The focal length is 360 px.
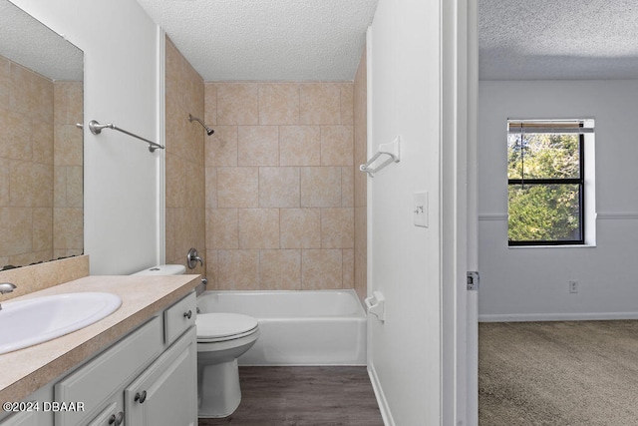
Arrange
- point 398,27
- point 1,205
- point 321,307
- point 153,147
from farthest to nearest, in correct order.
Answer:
point 321,307, point 153,147, point 398,27, point 1,205

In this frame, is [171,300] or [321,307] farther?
[321,307]

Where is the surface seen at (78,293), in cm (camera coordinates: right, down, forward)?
(-77, 26, 116)

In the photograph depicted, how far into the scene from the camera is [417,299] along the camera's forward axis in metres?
1.31

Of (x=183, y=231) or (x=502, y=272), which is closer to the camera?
(x=183, y=231)

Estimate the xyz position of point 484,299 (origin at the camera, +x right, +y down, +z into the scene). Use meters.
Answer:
(1.56, 0.82, 3.39)

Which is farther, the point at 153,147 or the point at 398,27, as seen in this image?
the point at 153,147

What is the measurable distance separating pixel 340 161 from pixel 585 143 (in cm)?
237

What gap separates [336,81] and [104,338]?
2.87m

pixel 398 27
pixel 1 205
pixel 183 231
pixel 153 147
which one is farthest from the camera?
pixel 183 231

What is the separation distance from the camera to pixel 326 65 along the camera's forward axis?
2.90 meters

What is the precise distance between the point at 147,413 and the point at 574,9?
119 inches

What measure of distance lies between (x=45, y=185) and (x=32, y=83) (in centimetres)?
37

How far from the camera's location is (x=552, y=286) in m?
3.38

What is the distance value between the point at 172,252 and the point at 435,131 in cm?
200

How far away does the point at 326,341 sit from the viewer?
2.50 m

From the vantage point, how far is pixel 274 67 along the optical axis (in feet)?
9.59

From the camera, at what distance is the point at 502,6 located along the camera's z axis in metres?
2.18

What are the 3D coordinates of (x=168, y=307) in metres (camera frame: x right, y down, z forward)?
(-0.52, 0.33, 1.24)

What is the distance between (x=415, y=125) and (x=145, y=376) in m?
1.22

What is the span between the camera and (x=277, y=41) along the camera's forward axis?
8.15 feet

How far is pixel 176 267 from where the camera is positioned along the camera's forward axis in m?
2.10

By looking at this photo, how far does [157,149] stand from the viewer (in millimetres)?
2248
